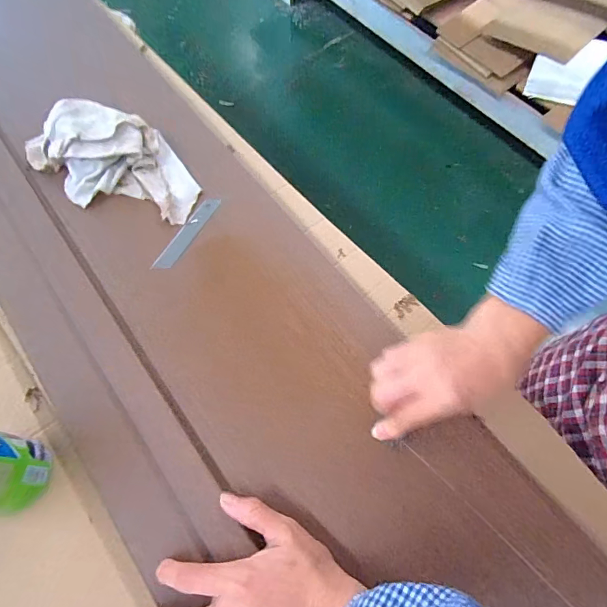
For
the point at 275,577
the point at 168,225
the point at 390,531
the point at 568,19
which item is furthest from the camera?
the point at 568,19

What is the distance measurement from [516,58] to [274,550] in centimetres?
164.4

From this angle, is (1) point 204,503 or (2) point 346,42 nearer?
(1) point 204,503

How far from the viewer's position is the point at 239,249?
0.42m

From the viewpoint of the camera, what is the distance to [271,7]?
6.047 ft

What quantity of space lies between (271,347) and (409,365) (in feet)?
0.43

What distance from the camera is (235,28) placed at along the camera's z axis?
69.60 inches

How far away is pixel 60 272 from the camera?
0.40m

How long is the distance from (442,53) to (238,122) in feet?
3.12

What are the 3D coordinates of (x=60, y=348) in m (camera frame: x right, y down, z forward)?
(-0.230, 0.043, 0.378)

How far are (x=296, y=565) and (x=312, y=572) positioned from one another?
1.2 centimetres

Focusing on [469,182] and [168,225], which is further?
[469,182]

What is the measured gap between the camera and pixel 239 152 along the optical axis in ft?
1.68

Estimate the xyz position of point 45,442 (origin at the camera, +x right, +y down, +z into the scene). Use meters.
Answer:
(-0.239, 0.129, 0.368)

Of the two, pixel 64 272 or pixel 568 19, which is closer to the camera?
pixel 64 272

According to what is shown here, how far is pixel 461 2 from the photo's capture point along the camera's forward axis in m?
1.49

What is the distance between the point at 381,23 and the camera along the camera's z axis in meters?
1.58

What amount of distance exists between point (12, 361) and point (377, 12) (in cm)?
176.8

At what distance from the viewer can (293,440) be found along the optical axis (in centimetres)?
34.7

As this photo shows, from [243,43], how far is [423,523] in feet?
6.69

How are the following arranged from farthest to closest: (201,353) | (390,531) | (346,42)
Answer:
(346,42) > (201,353) > (390,531)

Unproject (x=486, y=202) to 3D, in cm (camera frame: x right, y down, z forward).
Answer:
(72.3, -40.1, 157.6)

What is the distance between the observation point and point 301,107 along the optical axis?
1917 mm
